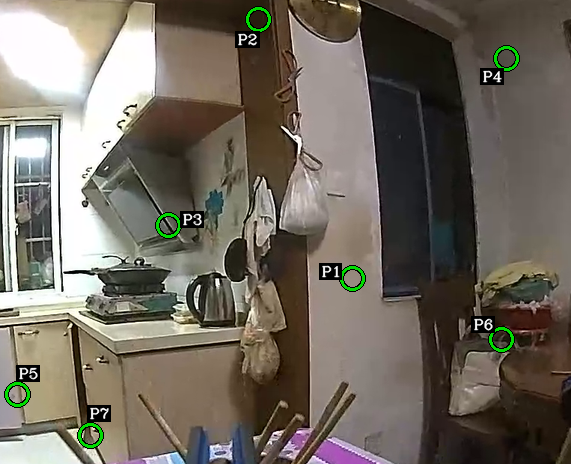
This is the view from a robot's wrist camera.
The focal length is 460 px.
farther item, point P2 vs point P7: point P7
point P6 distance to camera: 1.84 m
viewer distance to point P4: 2.22 m
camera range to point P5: 2.39 m
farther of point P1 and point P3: point P3
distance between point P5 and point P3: 1.51 m
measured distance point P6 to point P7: 2.35 m
